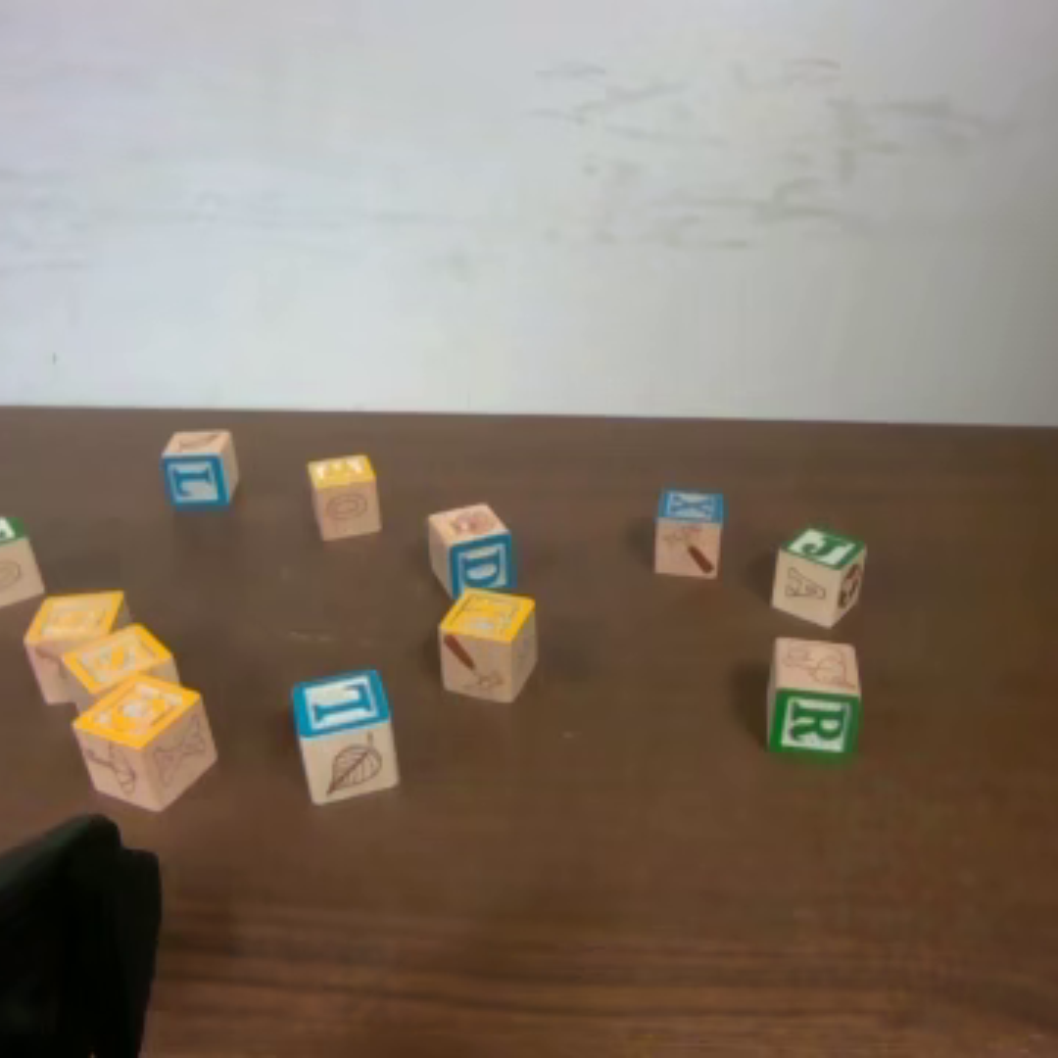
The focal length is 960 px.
Prompt: What's the minimum gripper opening that fits around the cube at (145, 736)? (in inches)
Response: 1.8 inches

